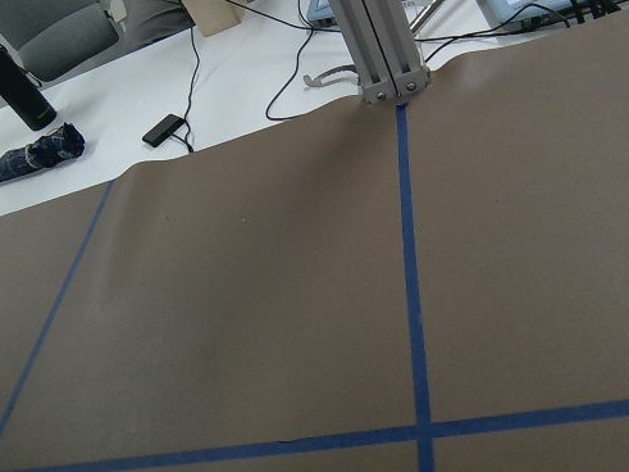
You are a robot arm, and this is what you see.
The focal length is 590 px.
- depth to the surface at <513, 444>: 13 inches.
- further back: the surface at <588, 16> or the surface at <490, 373>: The surface at <588, 16>.
- lens-to-surface at <500, 248> distance: 17 inches.
- the surface at <580, 177> depth from viewpoint: 17 inches.
- the surface at <95, 382> z distance from camera: 20 inches.
- the surface at <367, 457> distance from viewpoint: 15 inches.
- true distance the surface at <490, 373> to the surface at <367, 457>: 4 inches.
